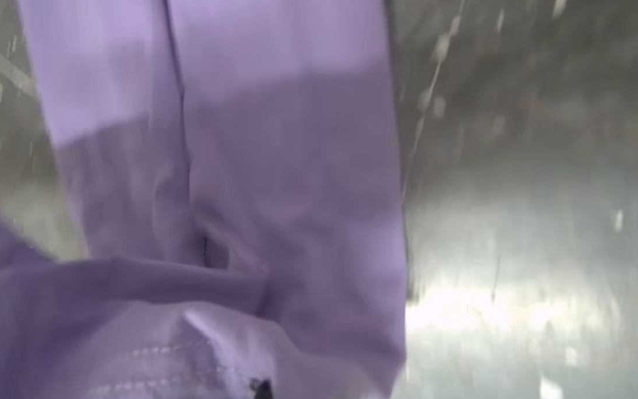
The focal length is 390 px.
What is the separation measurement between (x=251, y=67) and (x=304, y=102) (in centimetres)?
2.8

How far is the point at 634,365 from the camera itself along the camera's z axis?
0.492 ft

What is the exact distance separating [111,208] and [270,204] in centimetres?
10.2

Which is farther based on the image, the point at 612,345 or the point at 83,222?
the point at 83,222

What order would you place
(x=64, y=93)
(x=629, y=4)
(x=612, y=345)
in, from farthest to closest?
(x=64, y=93) → (x=612, y=345) → (x=629, y=4)

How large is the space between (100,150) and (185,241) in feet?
0.243

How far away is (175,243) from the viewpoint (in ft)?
0.623

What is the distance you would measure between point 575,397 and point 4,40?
1.096 ft

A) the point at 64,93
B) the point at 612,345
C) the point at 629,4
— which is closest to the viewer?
the point at 629,4

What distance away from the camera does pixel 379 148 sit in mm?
159

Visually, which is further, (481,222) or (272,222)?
(272,222)

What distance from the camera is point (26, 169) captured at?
238 millimetres

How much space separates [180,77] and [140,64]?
0.078 ft

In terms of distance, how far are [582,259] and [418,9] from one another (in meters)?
0.102

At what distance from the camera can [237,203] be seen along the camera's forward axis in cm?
18.1

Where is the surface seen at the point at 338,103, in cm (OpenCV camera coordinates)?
(0.7, -3.7, 16.0)

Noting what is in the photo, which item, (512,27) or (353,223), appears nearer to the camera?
(512,27)

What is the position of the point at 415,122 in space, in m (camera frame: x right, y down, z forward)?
(0.037, -0.028, 0.154)

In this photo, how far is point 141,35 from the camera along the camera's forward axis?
0.180 metres

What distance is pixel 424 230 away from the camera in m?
0.163

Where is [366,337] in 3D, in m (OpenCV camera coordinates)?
(0.019, 0.056, 0.176)

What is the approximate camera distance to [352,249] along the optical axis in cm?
17.1

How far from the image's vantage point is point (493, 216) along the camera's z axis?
153 mm
